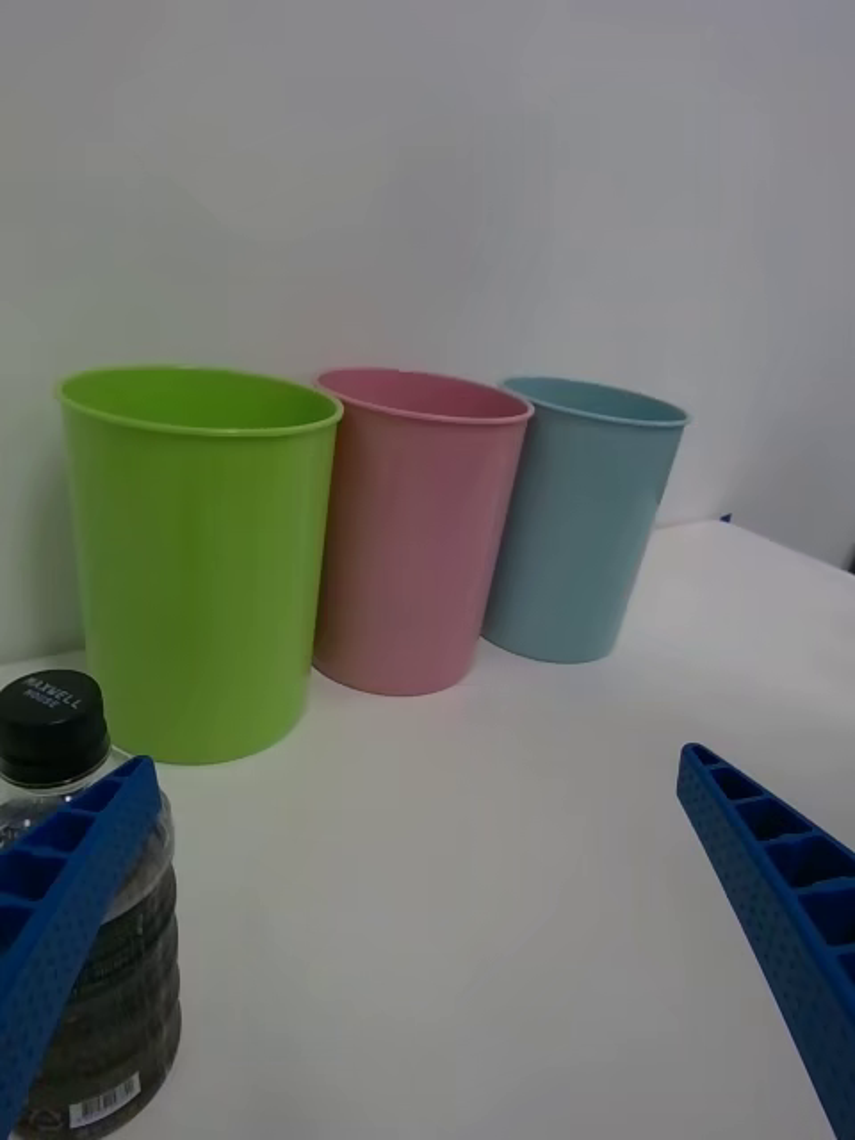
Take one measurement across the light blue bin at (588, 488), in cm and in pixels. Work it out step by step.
Real size ≈ 27.1 cm
Edges: (544, 660), (599, 386)
Size in the image = √((599 − 544)² + (660 − 386)²) = 279 px
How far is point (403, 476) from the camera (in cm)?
47.8
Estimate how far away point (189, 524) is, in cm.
38.0
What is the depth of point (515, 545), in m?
0.609
